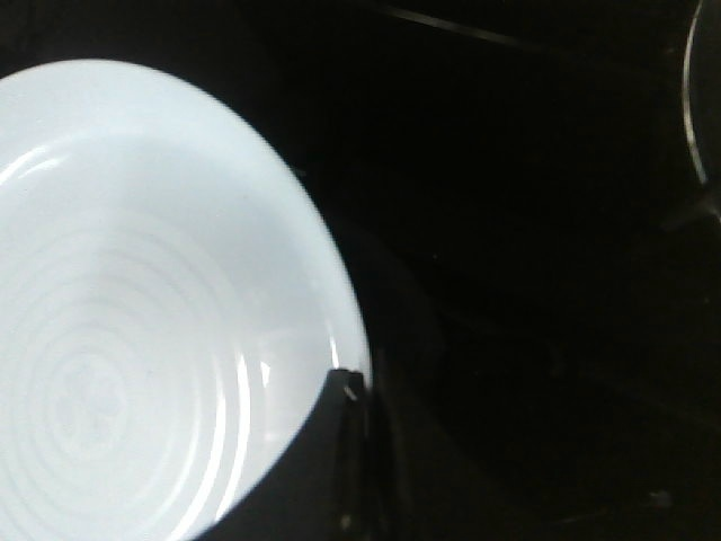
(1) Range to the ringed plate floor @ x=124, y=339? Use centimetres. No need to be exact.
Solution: 14
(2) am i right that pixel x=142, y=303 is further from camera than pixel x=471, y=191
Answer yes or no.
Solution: No
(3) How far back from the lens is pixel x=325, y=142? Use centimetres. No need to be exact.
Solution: 20
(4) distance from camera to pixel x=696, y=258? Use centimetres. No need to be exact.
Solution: 17
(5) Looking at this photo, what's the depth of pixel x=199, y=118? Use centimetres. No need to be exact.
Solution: 13
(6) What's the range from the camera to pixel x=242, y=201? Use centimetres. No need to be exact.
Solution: 13
